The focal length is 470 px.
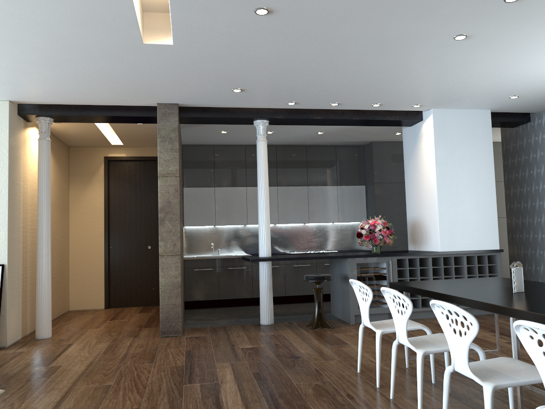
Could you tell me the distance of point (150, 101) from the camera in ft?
19.9

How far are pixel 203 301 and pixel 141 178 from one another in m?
2.63

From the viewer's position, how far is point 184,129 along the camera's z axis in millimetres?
7653

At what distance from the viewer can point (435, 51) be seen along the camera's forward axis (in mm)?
4690

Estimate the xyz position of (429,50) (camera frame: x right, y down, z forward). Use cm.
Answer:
(155, -152, 464)

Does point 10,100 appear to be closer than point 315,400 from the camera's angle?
No

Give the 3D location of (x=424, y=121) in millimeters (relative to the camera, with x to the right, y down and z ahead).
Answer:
(2273, -1241, 7034)

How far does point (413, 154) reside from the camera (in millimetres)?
7418

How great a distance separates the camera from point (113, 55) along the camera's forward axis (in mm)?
4523

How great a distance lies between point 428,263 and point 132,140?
210 inches

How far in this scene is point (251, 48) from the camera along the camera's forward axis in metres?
4.46

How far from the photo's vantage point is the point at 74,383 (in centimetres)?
410

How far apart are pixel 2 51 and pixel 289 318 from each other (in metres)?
4.92

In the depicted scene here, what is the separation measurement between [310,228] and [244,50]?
546 cm

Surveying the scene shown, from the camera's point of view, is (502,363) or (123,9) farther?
(123,9)

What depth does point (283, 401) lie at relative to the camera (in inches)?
137

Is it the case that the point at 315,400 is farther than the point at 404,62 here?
No

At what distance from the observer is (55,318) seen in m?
7.69

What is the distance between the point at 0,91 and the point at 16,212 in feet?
4.96

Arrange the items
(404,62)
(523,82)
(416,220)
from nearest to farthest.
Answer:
(404,62), (523,82), (416,220)

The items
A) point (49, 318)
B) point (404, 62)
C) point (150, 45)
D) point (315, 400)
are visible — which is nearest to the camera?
point (315, 400)

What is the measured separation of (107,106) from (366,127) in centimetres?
408

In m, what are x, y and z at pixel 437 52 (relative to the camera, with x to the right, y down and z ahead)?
(1.65, -1.51, 4.72)
